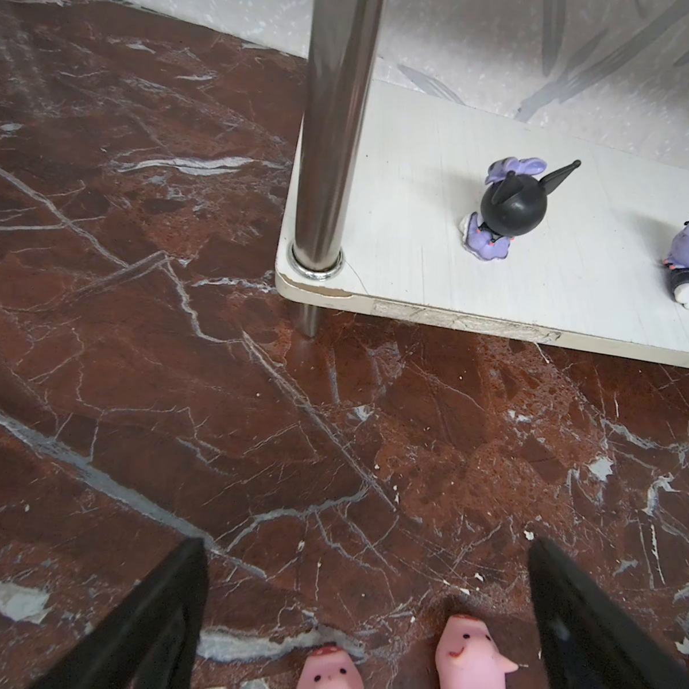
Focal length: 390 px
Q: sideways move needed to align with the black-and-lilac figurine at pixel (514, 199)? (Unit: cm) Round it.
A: 8 cm right
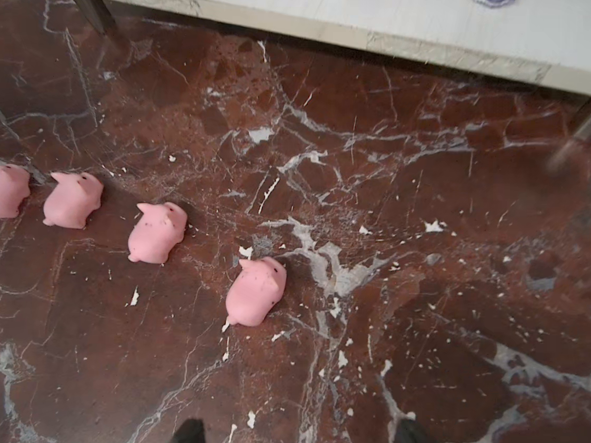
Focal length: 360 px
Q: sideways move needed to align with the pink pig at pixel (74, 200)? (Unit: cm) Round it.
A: 17 cm left
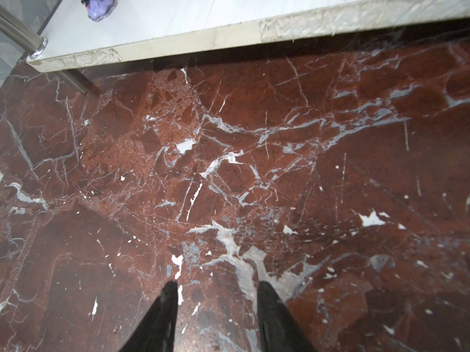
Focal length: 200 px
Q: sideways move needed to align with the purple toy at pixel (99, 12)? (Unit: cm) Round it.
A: 12 cm left
